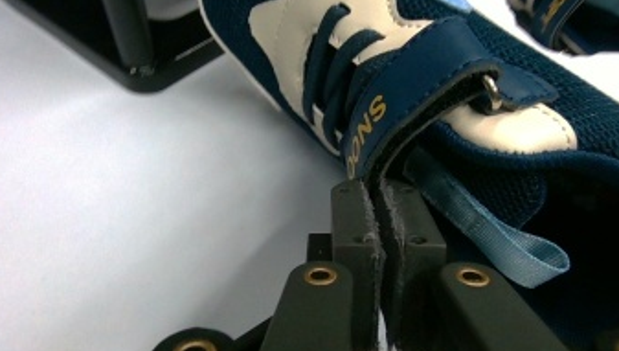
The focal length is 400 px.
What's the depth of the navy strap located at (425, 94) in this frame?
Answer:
3 inches
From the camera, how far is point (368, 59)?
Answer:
5 inches
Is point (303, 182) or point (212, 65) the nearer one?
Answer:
Point (303, 182)
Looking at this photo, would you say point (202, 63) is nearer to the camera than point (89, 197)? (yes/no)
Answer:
No
